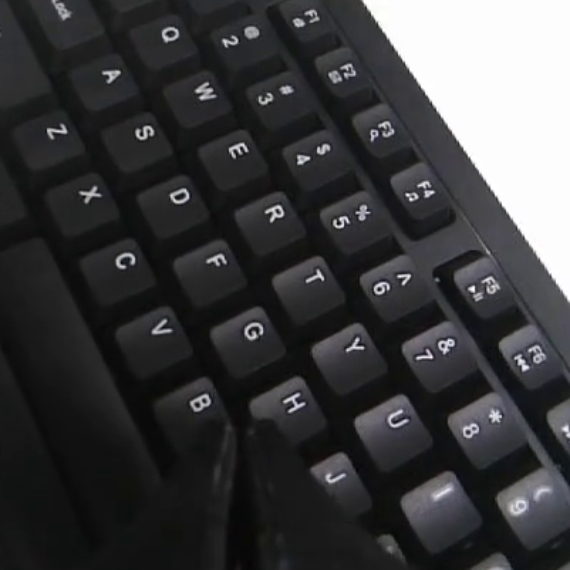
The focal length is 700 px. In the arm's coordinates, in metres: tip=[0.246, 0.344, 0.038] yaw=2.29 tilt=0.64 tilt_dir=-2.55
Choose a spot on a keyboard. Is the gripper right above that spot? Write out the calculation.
Keyboard: at (151, 219)
Where the gripper would land: (218, 507)
Offset right in the image ≈ -0.017 m
Offset up in the image ≈ 0.065 m
Image right, in the arm's axes = (cos(yaw), sin(yaw)) = (cos(2.29), sin(2.29)) = (-0.659, 0.752)
Image up, in the arm's axes = (-sin(yaw), cos(yaw)) = (-0.752, -0.659)
Move = offset right × image right + offset up × image up = -0.017 × (-0.659, 0.752) + 0.065 × (-0.752, -0.659) = (-0.038, -0.056) m
Target = tip + move = (0.246, 0.344) + (-0.038, -0.056) = (0.208, 0.288) m
Distance to move = √((-0.038)² + (-0.056)²) = 0.068 m
Lined up (within 0.02 m)? 0.068 ≥ 0.02, so no
